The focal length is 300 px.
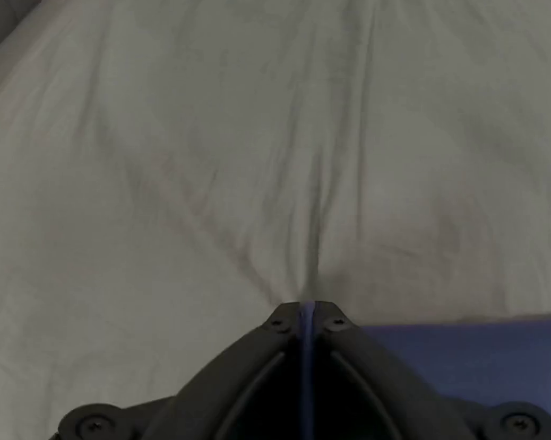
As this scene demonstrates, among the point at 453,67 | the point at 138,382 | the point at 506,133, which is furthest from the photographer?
the point at 453,67

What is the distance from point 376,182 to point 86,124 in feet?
0.622

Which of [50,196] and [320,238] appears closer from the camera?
[320,238]

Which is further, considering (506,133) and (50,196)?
(50,196)

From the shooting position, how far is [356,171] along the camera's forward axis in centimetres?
13.7

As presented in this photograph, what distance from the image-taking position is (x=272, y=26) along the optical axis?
0.191 m

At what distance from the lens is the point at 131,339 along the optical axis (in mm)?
121

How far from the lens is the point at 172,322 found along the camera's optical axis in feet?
0.400

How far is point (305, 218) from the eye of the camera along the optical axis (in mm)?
132

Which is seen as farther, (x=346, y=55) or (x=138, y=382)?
(x=346, y=55)

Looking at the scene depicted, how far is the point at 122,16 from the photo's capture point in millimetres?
237

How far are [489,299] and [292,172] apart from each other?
0.107 metres

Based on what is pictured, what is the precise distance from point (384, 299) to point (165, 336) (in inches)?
3.64

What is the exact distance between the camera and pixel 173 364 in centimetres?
11.5

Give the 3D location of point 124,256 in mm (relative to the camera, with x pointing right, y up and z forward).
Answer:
(-73, -19, 136)

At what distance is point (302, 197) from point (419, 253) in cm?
5.7

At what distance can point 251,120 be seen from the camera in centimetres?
15.7

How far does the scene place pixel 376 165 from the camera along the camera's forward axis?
13.7 centimetres

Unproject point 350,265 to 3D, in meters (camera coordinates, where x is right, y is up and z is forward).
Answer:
(0.030, -0.019, 0.121)

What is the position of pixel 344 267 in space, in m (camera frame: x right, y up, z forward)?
(0.028, -0.020, 0.121)

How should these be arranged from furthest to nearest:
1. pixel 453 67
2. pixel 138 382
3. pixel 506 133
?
pixel 453 67 > pixel 506 133 > pixel 138 382

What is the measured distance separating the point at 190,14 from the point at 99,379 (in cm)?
26.9

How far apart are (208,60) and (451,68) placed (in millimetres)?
164
